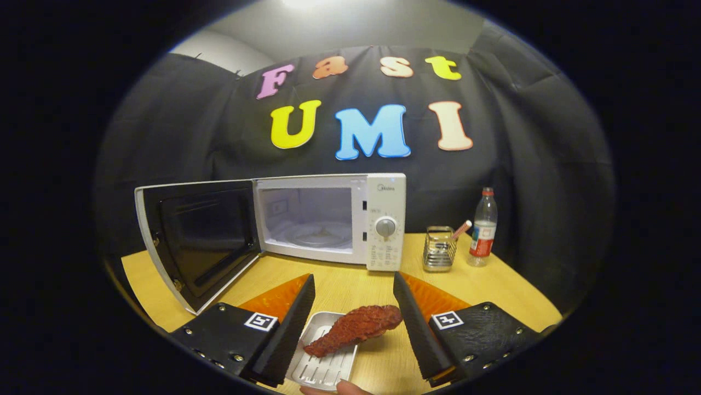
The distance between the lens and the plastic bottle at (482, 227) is 33.5 centimetres.
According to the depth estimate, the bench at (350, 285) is 32.8 centimetres from the camera.
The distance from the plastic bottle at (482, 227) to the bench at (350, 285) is 32.7 centimetres.
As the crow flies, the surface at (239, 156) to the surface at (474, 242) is 119.4 centimetres.
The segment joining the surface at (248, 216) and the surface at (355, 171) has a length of 50.8 centimetres.
